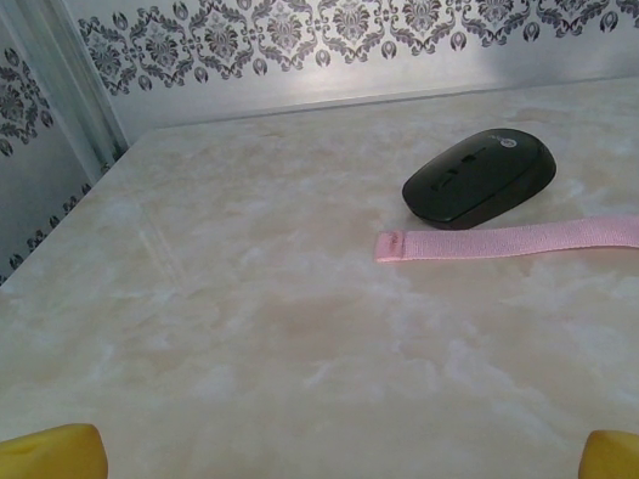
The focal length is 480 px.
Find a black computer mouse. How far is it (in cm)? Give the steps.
Position in the image: (479, 178)
Edge pixels: (415, 215), (542, 143)
Span in pixels = √((542 - 415)² + (215 - 143)²) = 146 px
Real span ≈ 8.8 cm
Depth = focal length × real span / span in pixels = 480 × 8.8 / 146 = 28.9 cm
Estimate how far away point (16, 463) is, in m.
0.074
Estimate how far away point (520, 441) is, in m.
0.177
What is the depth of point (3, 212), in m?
0.395
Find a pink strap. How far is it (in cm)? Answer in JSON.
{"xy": [558, 237], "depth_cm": 25.7}
